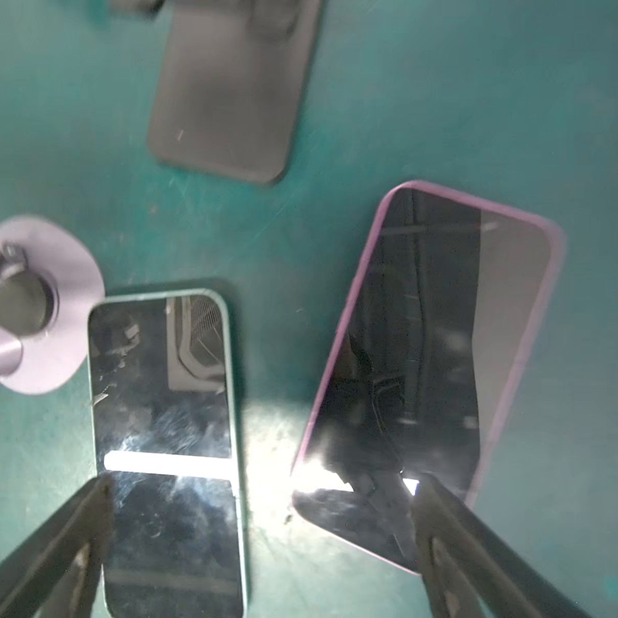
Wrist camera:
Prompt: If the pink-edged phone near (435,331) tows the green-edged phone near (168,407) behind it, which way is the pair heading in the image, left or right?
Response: right

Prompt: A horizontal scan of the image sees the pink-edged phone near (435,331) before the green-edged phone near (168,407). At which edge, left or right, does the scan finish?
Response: left

